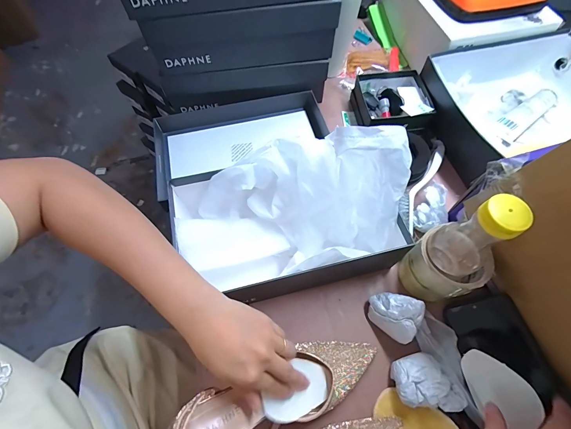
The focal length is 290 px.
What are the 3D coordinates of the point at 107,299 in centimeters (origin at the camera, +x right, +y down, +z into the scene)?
(-68.2, 32.6, 111.3)

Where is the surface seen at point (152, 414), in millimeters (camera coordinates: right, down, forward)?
(-191, 287, 417)

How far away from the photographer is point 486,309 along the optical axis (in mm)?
771

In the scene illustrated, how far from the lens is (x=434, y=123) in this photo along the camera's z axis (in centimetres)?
52.9

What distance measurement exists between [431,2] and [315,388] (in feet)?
2.359

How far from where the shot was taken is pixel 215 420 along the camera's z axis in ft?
0.961

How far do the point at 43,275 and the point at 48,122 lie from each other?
2.438 feet

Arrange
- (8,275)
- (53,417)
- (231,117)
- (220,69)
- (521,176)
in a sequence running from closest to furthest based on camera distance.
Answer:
(53,417)
(521,176)
(220,69)
(231,117)
(8,275)

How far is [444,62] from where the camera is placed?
21.40 inches

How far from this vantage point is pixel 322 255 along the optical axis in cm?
33.7

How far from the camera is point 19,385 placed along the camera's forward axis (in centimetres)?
22.1

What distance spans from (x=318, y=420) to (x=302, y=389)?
0.056 m

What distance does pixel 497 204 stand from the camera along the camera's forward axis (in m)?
0.272

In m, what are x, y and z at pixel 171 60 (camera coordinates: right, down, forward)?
(-0.181, -0.244, 0.463)

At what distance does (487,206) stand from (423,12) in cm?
51.8

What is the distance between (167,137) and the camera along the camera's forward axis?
1.829ft

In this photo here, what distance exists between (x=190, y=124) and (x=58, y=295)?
0.991 m

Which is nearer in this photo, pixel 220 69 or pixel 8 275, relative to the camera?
pixel 220 69

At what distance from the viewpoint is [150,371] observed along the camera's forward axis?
1.421 ft

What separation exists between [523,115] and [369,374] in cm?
54.7

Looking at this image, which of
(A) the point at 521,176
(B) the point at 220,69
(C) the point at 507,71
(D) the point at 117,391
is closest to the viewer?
(A) the point at 521,176

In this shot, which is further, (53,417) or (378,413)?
(378,413)

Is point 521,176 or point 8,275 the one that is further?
point 8,275
